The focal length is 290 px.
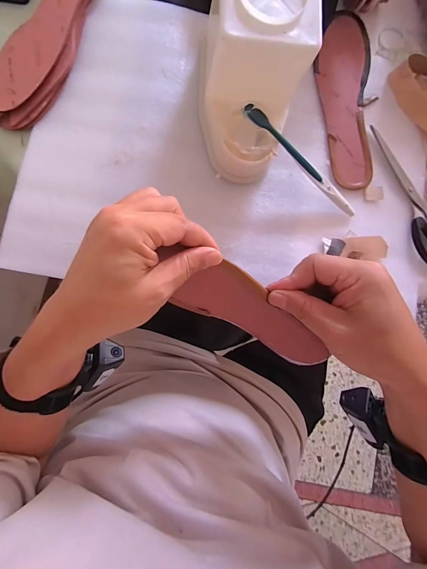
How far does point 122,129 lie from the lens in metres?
0.342

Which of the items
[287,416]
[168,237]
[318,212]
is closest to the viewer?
[168,237]

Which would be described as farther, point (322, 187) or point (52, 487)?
point (322, 187)

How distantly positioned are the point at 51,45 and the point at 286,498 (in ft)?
1.958

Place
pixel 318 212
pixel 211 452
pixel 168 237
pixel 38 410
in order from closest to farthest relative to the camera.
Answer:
1. pixel 168 237
2. pixel 38 410
3. pixel 211 452
4. pixel 318 212

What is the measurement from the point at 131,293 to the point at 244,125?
0.253 metres

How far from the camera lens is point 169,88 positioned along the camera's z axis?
0.350 m

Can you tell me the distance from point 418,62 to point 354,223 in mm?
228

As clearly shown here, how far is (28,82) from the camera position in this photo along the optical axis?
323mm

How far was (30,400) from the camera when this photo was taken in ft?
0.814

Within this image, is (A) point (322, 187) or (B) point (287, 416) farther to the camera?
(B) point (287, 416)

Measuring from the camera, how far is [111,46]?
34.7 centimetres

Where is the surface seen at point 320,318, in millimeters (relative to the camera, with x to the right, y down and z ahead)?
(86, 26, 248)

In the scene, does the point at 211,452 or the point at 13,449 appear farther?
the point at 211,452

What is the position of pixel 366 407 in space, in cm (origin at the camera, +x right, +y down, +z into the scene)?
(15.8, 12.7, 33.0)

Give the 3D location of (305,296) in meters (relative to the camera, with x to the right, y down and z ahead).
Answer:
(0.077, 0.009, 0.260)

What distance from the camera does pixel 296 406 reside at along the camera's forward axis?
53.6 centimetres

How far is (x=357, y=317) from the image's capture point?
0.771 feet

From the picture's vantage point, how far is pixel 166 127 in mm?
346

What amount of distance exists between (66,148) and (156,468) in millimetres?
371

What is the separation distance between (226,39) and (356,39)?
0.846 feet

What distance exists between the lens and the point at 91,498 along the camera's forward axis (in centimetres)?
27.9

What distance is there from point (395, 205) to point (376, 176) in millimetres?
45
